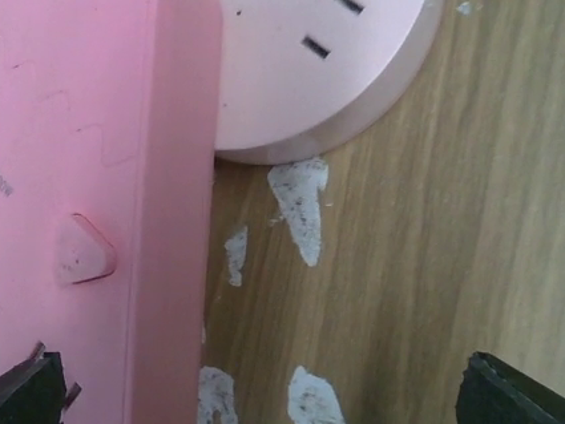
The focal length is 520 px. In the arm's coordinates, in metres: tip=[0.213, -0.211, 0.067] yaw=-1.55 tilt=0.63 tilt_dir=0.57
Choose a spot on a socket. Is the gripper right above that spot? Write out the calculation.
Socket: at (21, 153)
Spot straight below the gripper: (333, 336)
Gap right in the picture ≈ -0.054 m
Gap up in the picture ≈ 0.047 m
Picture right, in the arm's axes = (cos(yaw), sin(yaw)) = (cos(-1.55), sin(-1.55)) = (0.021, -1.000)
Picture up, in the arm's axes = (-sin(yaw), cos(yaw)) = (1.000, 0.021)
Move = gap right × picture right + gap up × picture up = -0.054 × (0.021, -1.000) + 0.047 × (1.000, 0.021) = (0.046, 0.055) m
New position = tip + move = (0.213, -0.211) + (0.046, 0.055) = (0.259, -0.156) m
Length of the move = √(0.046² + 0.055²) = 0.072 m
Lined up (within 0.02 m)? 0.072 ≥ 0.02, so no
